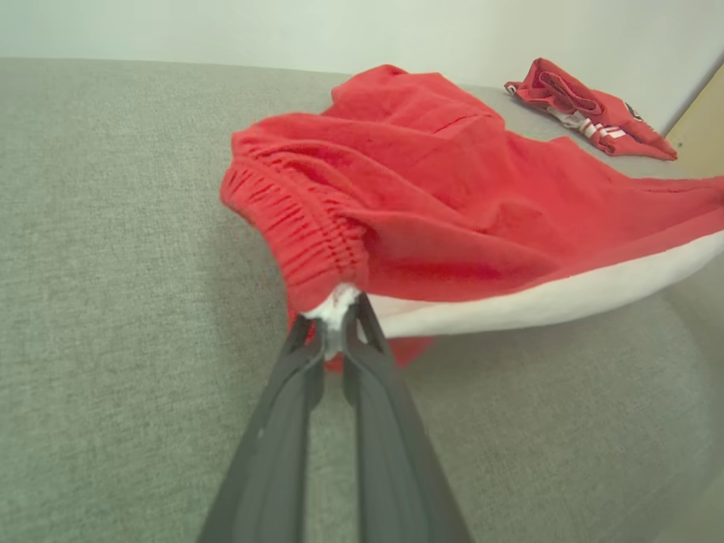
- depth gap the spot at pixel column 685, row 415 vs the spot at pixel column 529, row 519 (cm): 5.9
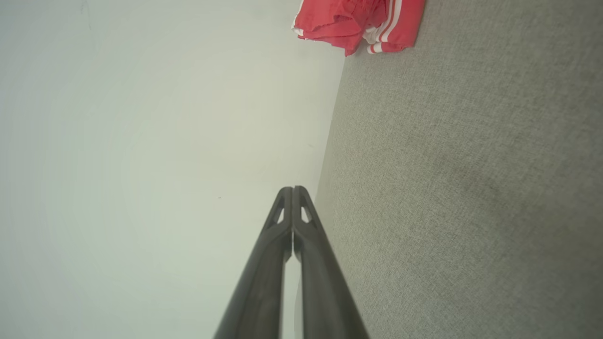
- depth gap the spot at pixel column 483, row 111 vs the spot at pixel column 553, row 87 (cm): 3.4
